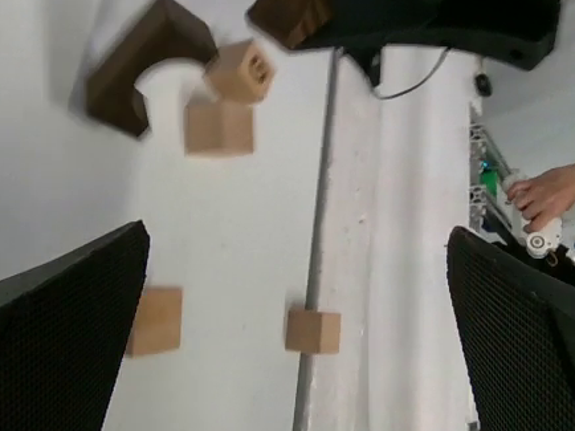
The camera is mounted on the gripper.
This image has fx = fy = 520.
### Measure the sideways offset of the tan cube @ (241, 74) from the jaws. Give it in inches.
1.6 in to the left.

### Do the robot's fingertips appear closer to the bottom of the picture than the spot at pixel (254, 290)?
No.

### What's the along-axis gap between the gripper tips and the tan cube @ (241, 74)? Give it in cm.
Approx. 16.4 cm.

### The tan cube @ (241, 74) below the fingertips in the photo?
No.

